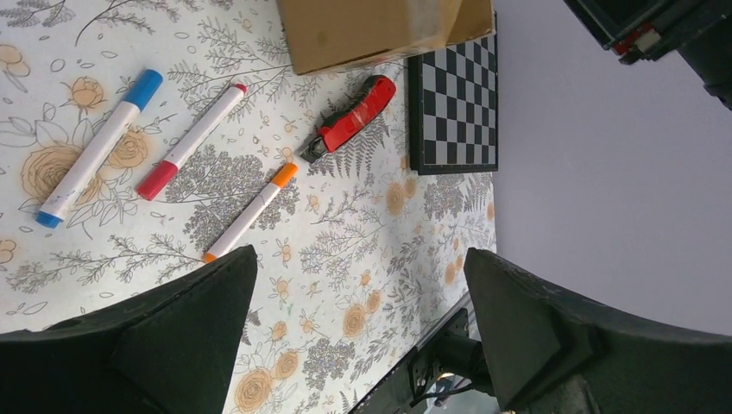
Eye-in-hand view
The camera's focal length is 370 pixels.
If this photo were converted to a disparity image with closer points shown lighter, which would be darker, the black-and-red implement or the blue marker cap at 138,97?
The black-and-red implement
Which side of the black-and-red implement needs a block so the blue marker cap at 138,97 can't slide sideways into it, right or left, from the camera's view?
Left
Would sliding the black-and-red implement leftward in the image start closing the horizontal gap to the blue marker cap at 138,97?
Yes
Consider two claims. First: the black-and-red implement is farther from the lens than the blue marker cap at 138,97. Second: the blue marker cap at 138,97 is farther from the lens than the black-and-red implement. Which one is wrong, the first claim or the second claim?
The second claim
